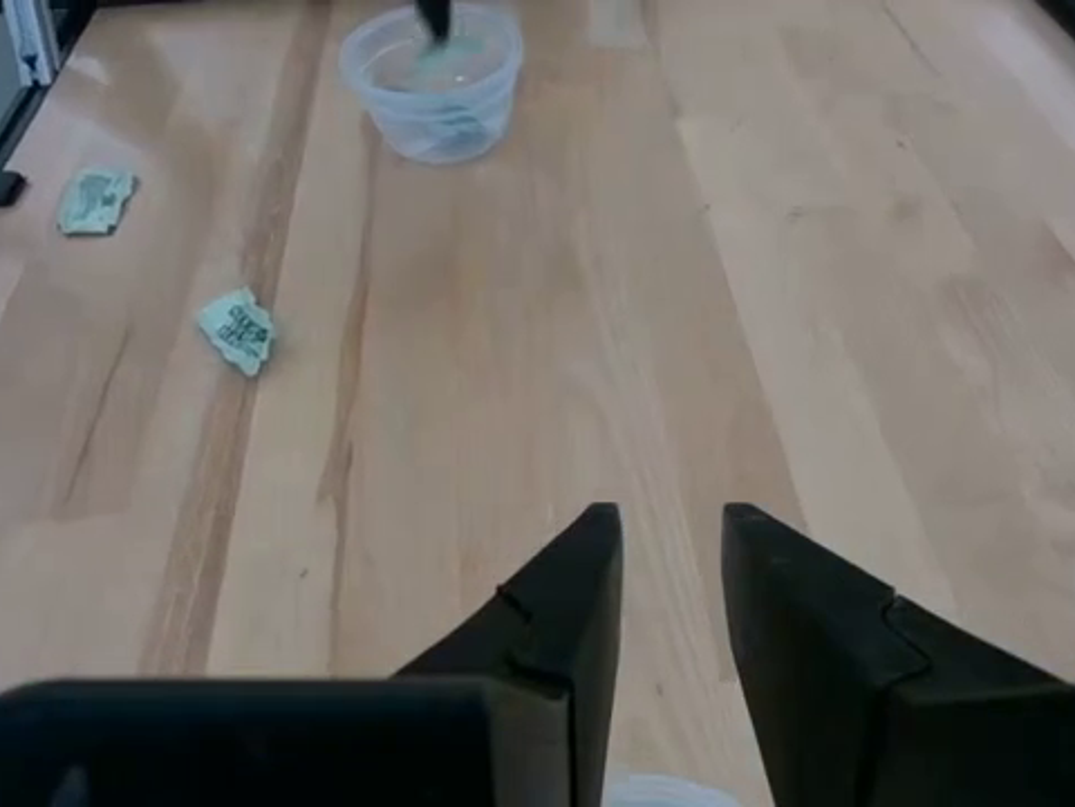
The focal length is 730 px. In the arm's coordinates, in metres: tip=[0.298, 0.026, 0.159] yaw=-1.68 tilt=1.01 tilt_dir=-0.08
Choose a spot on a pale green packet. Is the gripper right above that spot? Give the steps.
Pale green packet: at (238, 326)
Going straight down, the gripper lands at: (651, 765)
Error right in the image ≈ -0.197 m
Error up in the image ≈ 0.197 m
Image right, in the arm's axes = (cos(yaw), sin(yaw)) = (cos(-1.68), sin(-1.68)) = (-0.109, -0.994)
Image up, in the arm's axes = (-sin(yaw), cos(yaw)) = (0.994, -0.109)
Move = error right × image right + error up × image up = -0.197 × (-0.109, -0.994) + 0.197 × (0.994, -0.109) = (0.217, 0.174) m
Goal = tip + move = (0.298, 0.026) + (0.217, 0.174) = (0.515, 0.200) m
Distance to move = √(0.217² + 0.174²) = 0.278 m
Lined up (within 0.02 m)? 0.278 ≥ 0.02, so no
